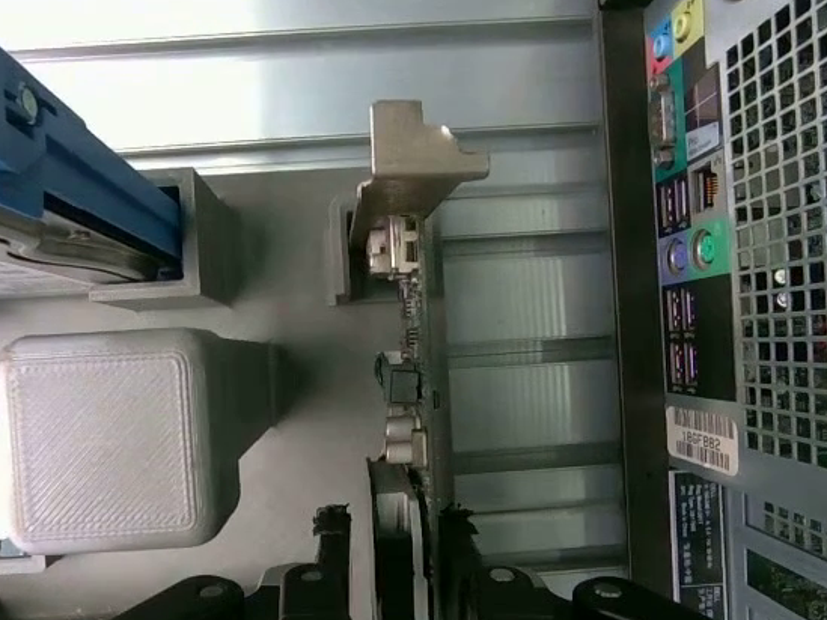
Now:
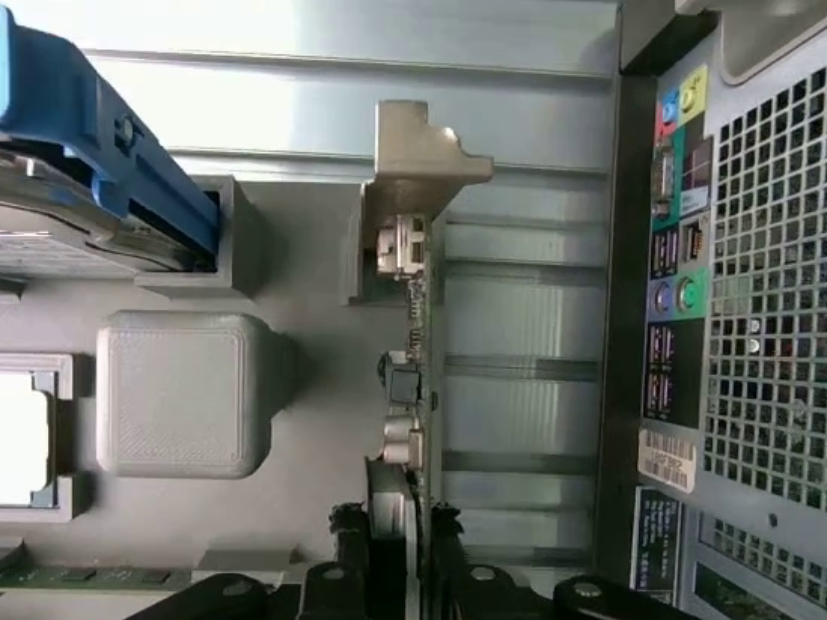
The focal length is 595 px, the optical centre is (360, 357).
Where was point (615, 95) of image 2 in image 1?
[597, 35]
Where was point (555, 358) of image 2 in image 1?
[561, 337]
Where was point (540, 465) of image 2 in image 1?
[558, 458]
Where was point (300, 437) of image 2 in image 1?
[294, 454]
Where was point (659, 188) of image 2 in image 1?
[659, 133]
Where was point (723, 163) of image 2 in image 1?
[734, 92]
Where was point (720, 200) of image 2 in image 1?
[735, 136]
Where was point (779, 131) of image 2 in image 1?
[802, 41]
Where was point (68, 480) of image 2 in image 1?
hidden
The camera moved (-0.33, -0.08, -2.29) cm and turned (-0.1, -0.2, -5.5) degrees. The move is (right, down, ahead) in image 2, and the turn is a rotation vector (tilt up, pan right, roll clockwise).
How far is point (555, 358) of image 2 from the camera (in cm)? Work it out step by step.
In image 1: (561, 337)
Lens distortion: small
With the camera's turn undone = (561, 337) rotated by (0.1, 0.2, 5.5) degrees = (564, 355)
Parallax in x = 564 - 555 = 9 px, too small to triangulate
Depth ≈ 24.0 cm
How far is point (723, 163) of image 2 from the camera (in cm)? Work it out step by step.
In image 1: (734, 92)
Lens distortion: small
With the camera's turn undone = (734, 92) rotated by (0.1, 0.2, 5.5) degrees = (761, 127)
Parallax in x = 761 - 723 = 38 px
Pixels from centre = 761 - 360 = 401 px
Depth = (focal length * move right - pixels from centre * move ahead) / parallax = (595 * (-0.33) - 401 * (-2.29)) / 38 = (-196.35 - (-918.29)) / 38 = 721.94 / 38 = 19.0 cm
